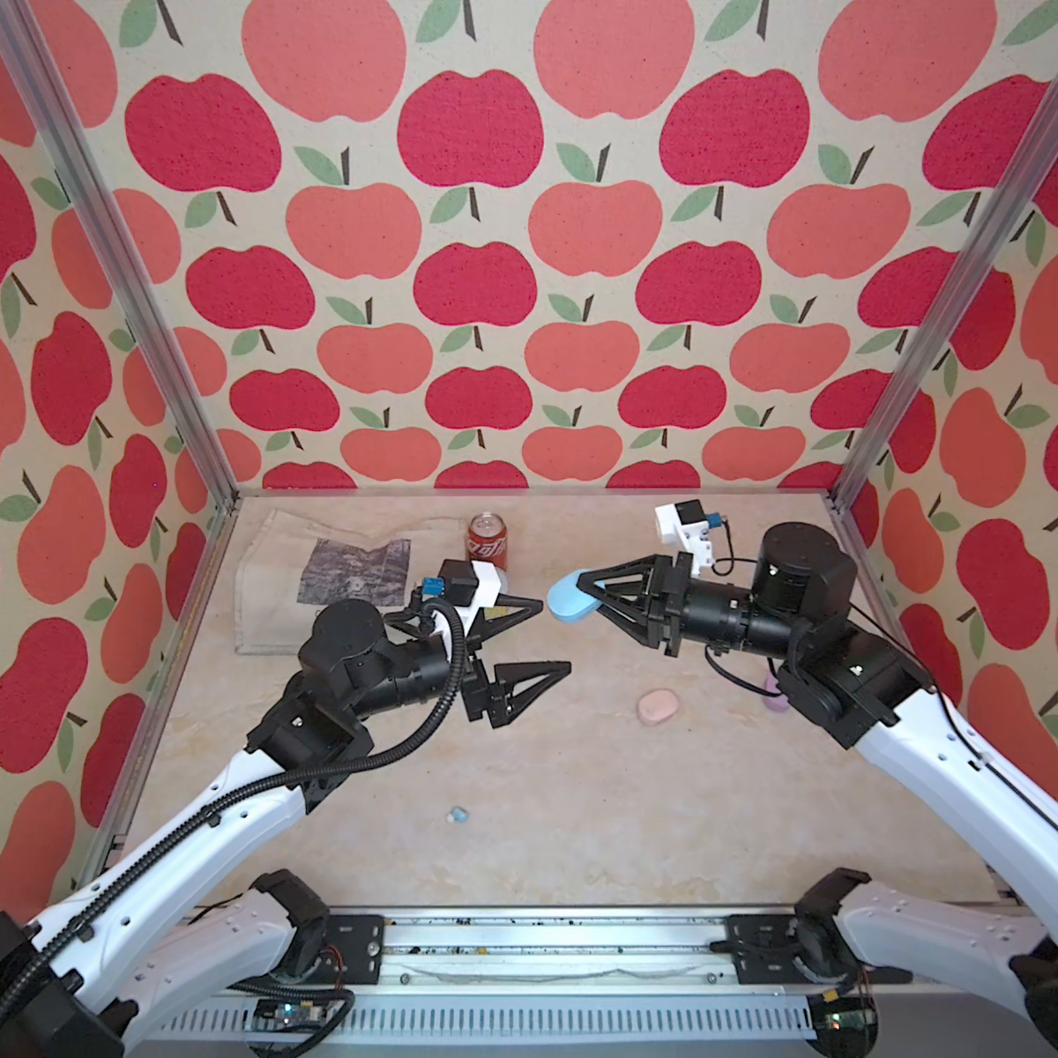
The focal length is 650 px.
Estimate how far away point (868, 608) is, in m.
1.072
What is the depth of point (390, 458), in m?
1.227
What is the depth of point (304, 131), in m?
0.828
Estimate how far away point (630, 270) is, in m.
0.973
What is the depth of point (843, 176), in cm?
86.5
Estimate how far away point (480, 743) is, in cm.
91.5
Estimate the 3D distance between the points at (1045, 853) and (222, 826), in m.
0.558
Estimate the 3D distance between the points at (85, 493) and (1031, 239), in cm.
130.2
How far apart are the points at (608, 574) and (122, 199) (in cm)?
84.0
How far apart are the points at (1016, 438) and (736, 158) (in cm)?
52.0
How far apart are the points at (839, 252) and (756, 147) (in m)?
0.204
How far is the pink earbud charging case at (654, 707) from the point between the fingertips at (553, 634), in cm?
37.6
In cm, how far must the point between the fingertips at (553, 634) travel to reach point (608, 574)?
7.9
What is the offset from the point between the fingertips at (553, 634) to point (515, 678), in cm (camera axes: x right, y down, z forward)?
-3.8, 2.9, -6.8
